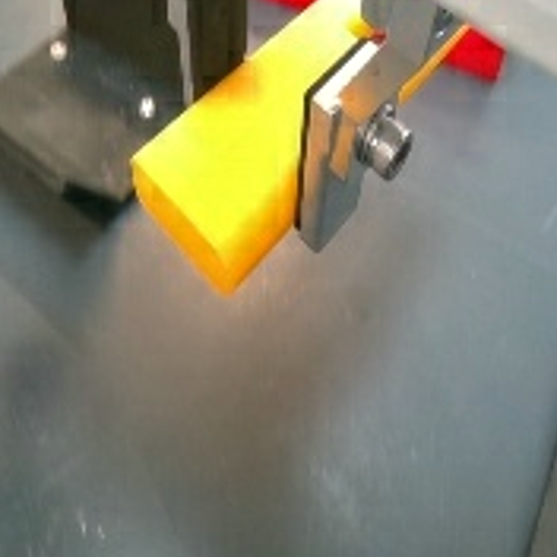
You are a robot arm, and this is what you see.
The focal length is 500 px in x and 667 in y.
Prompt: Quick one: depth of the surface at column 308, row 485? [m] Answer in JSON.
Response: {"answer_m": 0.189}

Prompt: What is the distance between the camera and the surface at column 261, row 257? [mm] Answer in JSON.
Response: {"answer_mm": 142}

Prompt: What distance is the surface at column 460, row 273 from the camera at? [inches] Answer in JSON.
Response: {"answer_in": 9.5}

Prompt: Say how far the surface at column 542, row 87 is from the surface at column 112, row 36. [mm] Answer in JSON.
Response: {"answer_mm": 271}

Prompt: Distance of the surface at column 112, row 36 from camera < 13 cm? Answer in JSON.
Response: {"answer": false}

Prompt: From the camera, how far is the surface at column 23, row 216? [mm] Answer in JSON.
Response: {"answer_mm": 245}

